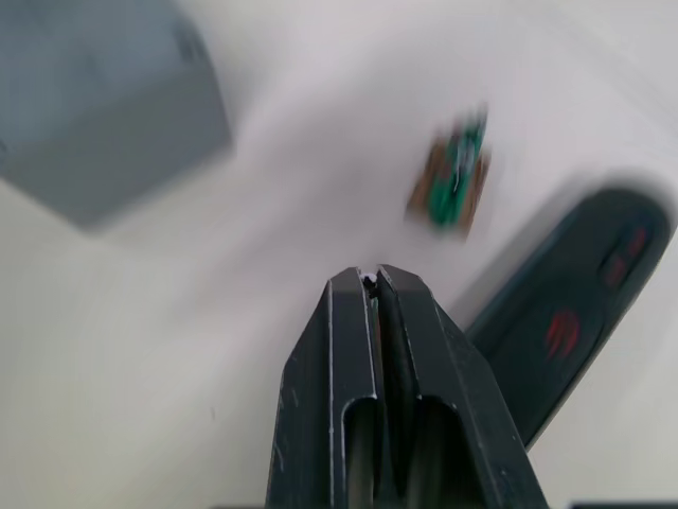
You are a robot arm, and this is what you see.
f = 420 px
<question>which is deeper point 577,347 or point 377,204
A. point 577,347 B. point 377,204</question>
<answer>B. point 377,204</answer>
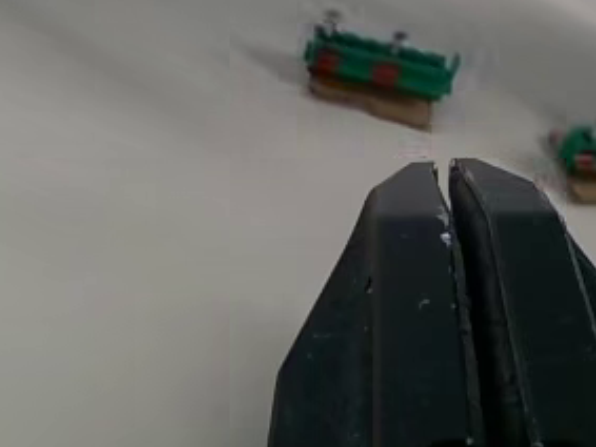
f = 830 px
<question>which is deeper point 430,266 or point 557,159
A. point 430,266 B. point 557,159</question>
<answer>B. point 557,159</answer>
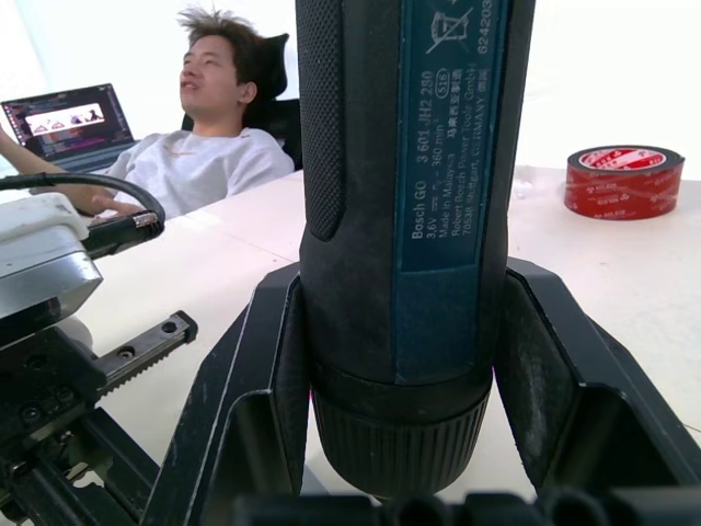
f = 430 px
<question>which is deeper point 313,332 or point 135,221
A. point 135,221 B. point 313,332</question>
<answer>A. point 135,221</answer>
